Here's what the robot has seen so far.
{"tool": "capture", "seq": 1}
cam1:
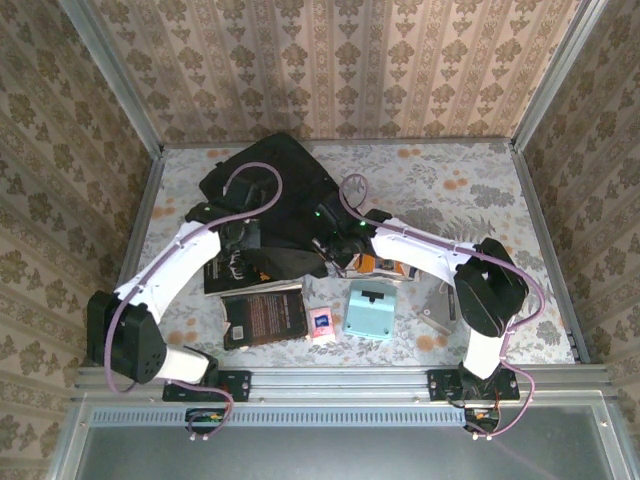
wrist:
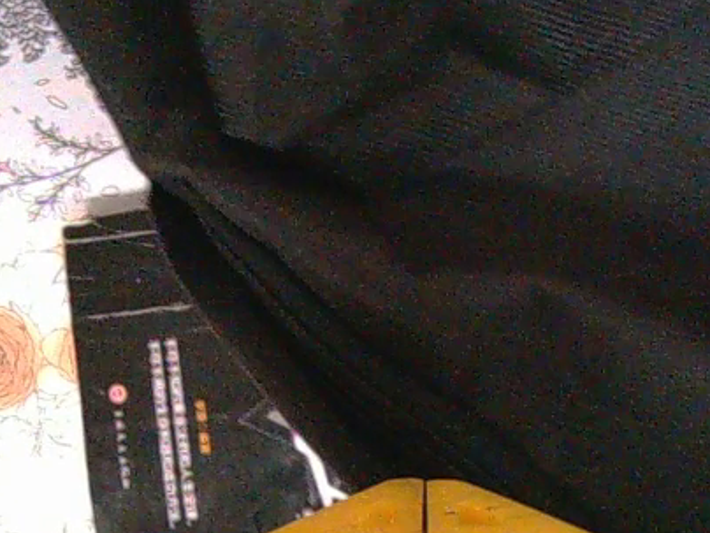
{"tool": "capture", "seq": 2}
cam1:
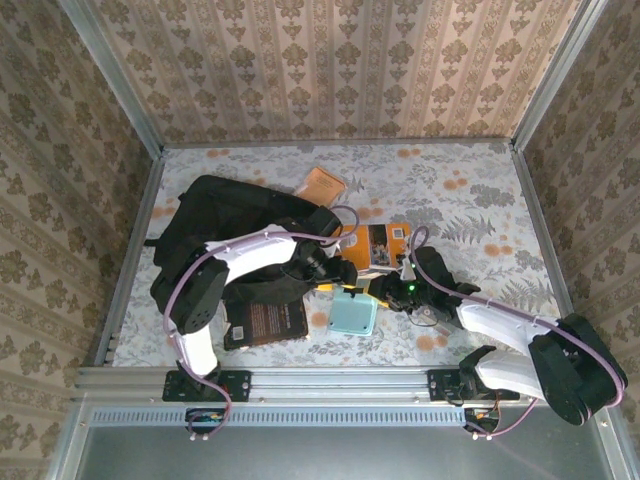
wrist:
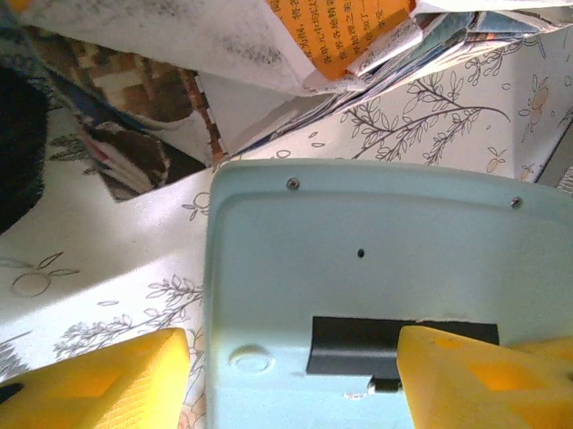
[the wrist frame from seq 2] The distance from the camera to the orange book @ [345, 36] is 4 inches.
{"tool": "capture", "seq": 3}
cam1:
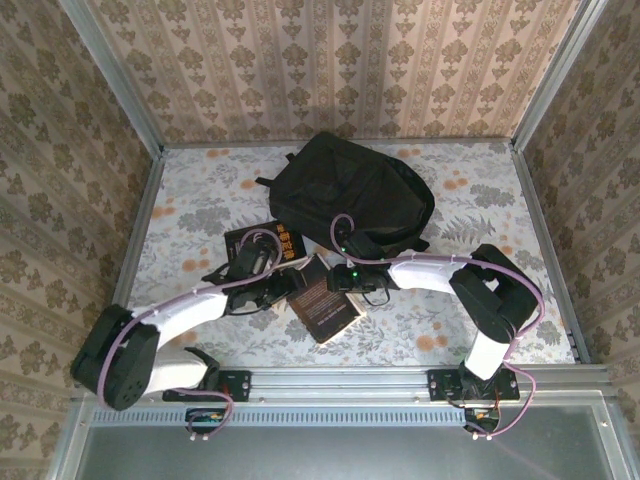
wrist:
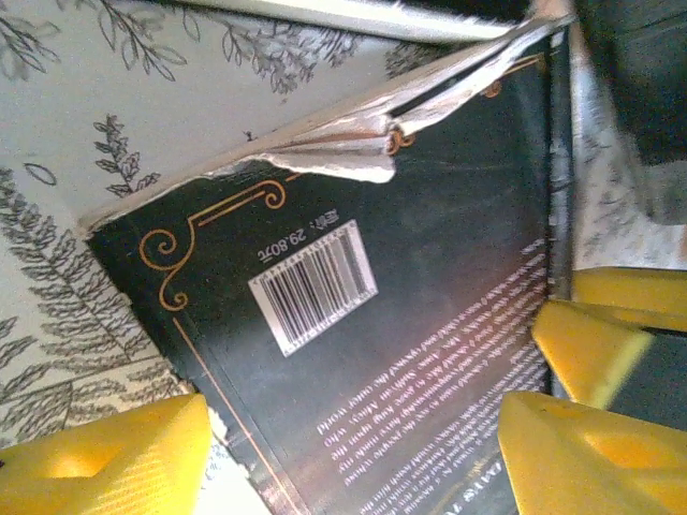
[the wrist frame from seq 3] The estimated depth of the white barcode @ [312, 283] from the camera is 4 inches.
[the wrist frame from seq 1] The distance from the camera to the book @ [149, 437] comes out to 9 inches.
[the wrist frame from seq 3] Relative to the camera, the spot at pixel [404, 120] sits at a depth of 4 inches.
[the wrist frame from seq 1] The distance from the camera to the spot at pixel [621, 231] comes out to 6 inches.
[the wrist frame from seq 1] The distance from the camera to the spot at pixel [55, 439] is 10 inches.
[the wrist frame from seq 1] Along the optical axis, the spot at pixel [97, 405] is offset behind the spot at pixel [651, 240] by 4 inches.
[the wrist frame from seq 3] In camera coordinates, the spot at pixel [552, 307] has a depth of 6 inches.
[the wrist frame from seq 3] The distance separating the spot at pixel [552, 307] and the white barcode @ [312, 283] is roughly 4 inches.
